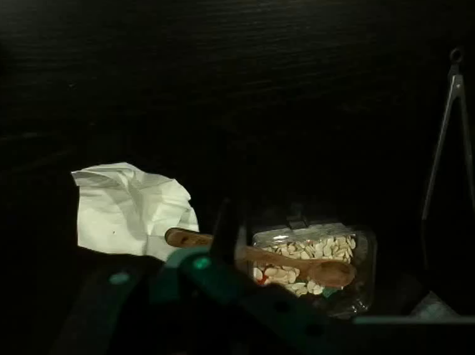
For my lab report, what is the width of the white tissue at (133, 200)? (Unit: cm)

Approximately 15 cm.

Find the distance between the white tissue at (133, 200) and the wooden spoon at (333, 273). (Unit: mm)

My estimate is 292 mm.

